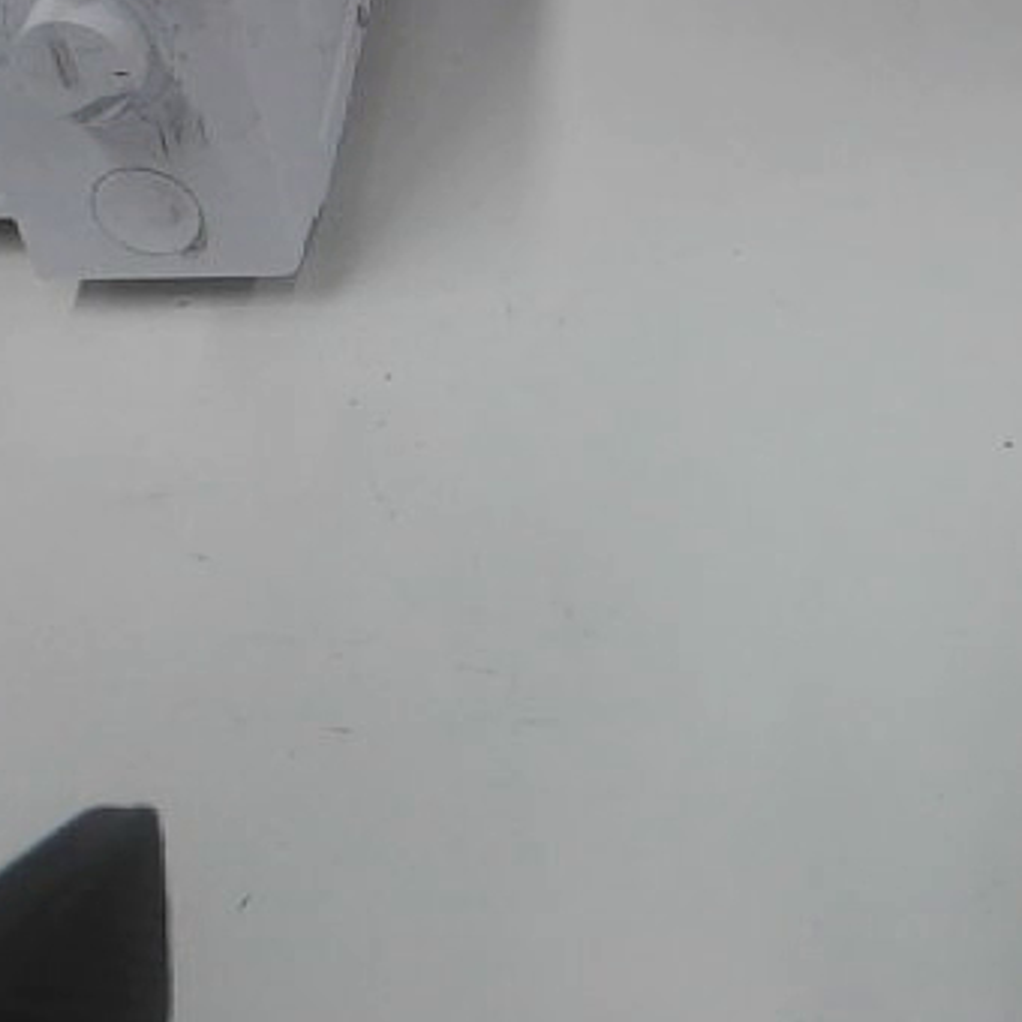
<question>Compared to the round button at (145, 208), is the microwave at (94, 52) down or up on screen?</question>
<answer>up</answer>
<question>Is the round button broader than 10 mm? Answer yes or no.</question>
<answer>yes</answer>
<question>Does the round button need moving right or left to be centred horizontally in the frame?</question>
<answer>right</answer>
